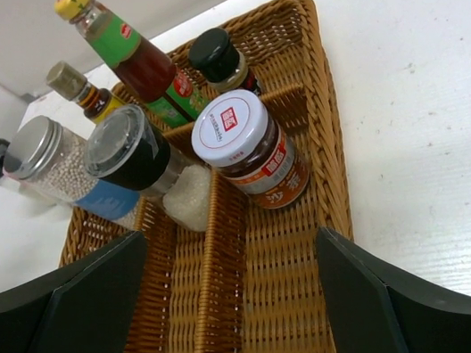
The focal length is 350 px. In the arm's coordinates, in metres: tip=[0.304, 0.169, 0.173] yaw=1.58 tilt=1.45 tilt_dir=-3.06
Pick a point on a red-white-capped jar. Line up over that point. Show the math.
Red-white-capped jar: pixel (236, 138)
Going straight down, the gripper lands at: (342, 308)
Gap right in the image ≈ -0.025 m
Gap up in the image ≈ 0.097 m
Image right, in the arm's axes = (cos(yaw), sin(yaw)) = (cos(1.58), sin(1.58)) = (-0.009, 1.000)
Image up, in the arm's axes = (-sin(yaw), cos(yaw)) = (-1.000, -0.009)
Move = gap right * image right + gap up * image up = -0.025 * (-0.009, 1.000) + 0.097 * (-1.000, -0.009) = (-0.097, -0.026) m
New position = tip + move = (0.304, 0.169) + (-0.097, -0.026) = (0.207, 0.143) m
Length of the move = sqrt((-0.097)^2 + (-0.026)^2) = 0.100 m
Lined up already (within 0.02 m)? 0.100 >= 0.02, so no
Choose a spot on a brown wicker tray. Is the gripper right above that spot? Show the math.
Brown wicker tray: pixel (231, 325)
Going straight down, the gripper lands at: (342, 308)
Gap right in the image ≈ -0.084 m
Gap up in the image ≈ -0.007 m
Image right, in the arm's axes = (cos(yaw), sin(yaw)) = (cos(1.58), sin(1.58)) = (-0.009, 1.000)
Image up, in the arm's axes = (-sin(yaw), cos(yaw)) = (-1.000, -0.009)
Move = gap right * image right + gap up * image up = -0.084 * (-0.009, 1.000) + (-0.007) * (-1.000, -0.009) = (0.008, -0.084) m
New position = tip + move = (0.304, 0.169) + (0.008, -0.084) = (0.312, 0.085) m
Length of the move = sqrt(0.008^2 + (-0.084)^2) = 0.084 m
Lined up (within 0.02 m)? 0.084 >= 0.02, so no
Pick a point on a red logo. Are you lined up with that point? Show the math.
Red logo: pixel (228, 117)
Going straight down, the gripper lands at: (342, 308)
Gap right in the image ≈ -0.031 m
Gap up in the image ≈ 0.119 m
Image right, in the arm's axes = (cos(yaw), sin(yaw)) = (cos(1.58), sin(1.58)) = (-0.009, 1.000)
Image up, in the arm's axes = (-sin(yaw), cos(yaw)) = (-1.000, -0.009)
Move = gap right * image right + gap up * image up = -0.031 * (-0.009, 1.000) + 0.119 * (-1.000, -0.009) = (-0.119, -0.032) m
New position = tip + move = (0.304, 0.169) + (-0.119, -0.032) = (0.185, 0.137) m
Length of the move = sqrt((-0.119)^2 + (-0.032)^2) = 0.123 m
Lined up (within 0.02 m)? 0.123 >= 0.02, so no
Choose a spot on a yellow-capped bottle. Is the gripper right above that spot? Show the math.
Yellow-capped bottle: pixel (145, 69)
Going straight down, the gripper lands at: (342, 308)
Gap right in the image ≈ -0.109 m
Gap up in the image ≈ 0.201 m
Image right, in the arm's axes = (cos(yaw), sin(yaw)) = (cos(1.58), sin(1.58)) = (-0.009, 1.000)
Image up, in the arm's axes = (-sin(yaw), cos(yaw)) = (-1.000, -0.009)
Move = gap right * image right + gap up * image up = -0.109 * (-0.009, 1.000) + 0.201 * (-1.000, -0.009) = (-0.200, -0.111) m
New position = tip + move = (0.304, 0.169) + (-0.200, -0.111) = (0.104, 0.058) m
Length of the move = sqrt((-0.200)^2 + (-0.111)^2) = 0.229 m
Lined up (within 0.02 m)? 0.229 >= 0.02, so no
